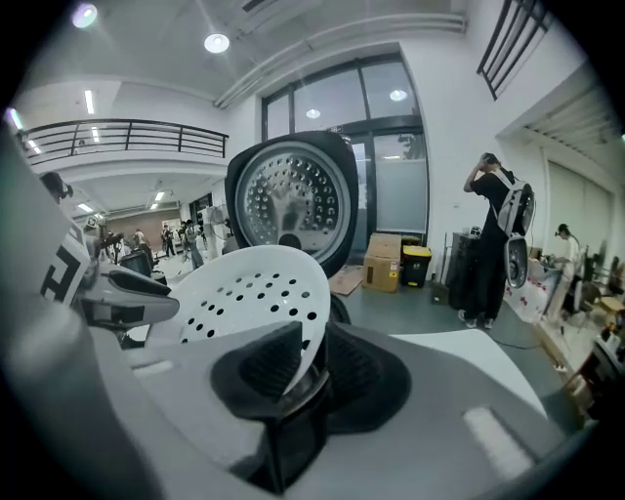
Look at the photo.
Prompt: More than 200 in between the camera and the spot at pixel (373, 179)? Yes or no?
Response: no

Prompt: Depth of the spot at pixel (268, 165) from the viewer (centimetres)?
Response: 23.6

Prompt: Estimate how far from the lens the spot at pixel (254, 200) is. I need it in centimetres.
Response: 26.9

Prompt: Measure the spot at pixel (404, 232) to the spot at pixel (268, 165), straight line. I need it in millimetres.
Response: 2678

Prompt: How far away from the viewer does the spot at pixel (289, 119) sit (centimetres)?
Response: 266.4

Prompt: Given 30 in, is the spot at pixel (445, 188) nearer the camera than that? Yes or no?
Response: no

